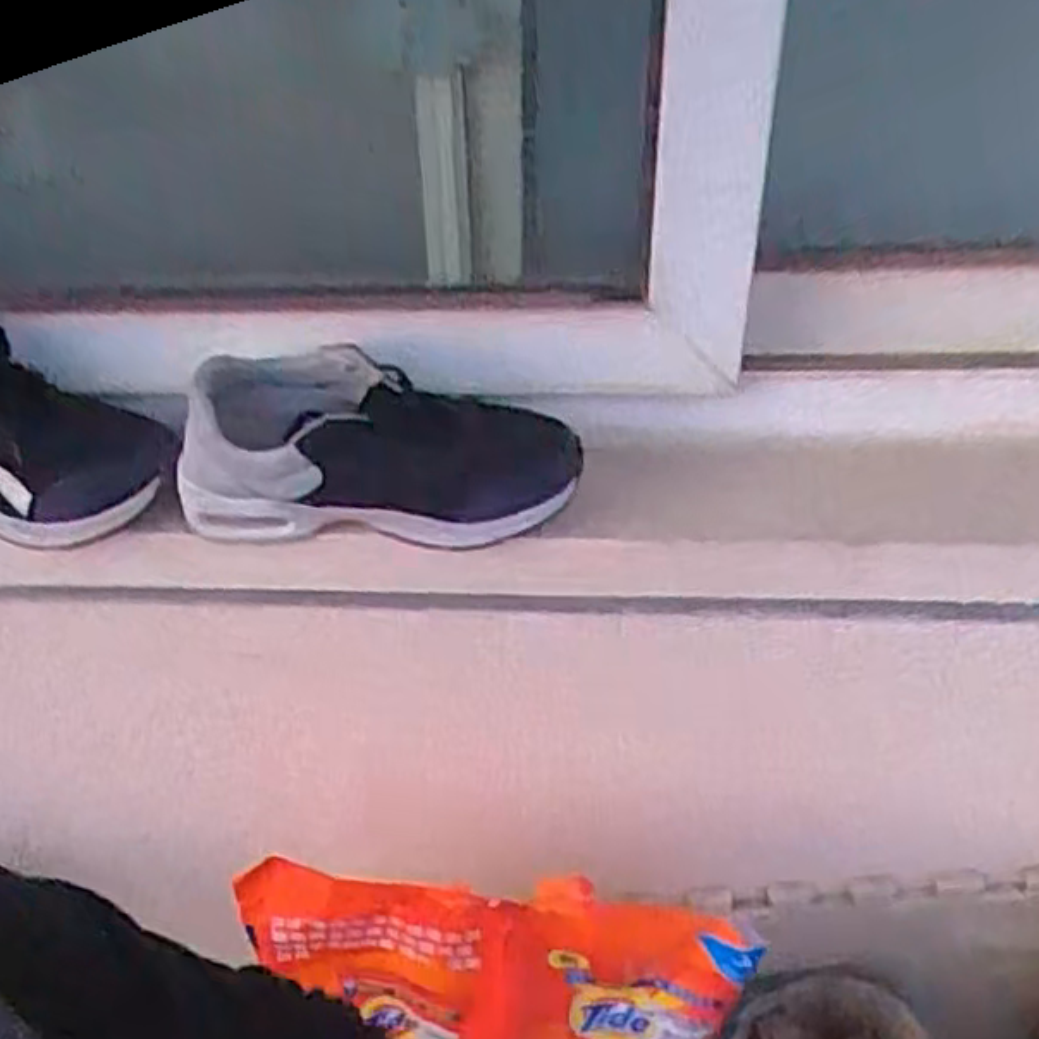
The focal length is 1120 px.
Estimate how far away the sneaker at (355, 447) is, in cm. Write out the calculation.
Opposite edges: (182, 440), (583, 455)
Actual size across the line of sight ≈ 24.4 cm
Size in the image = √((583 − 182)² + (455 − 440)²) = 401 px
Distance = focal length × actual size / size in the image = 1120 × 24.4 / 401 = 68.1 cm
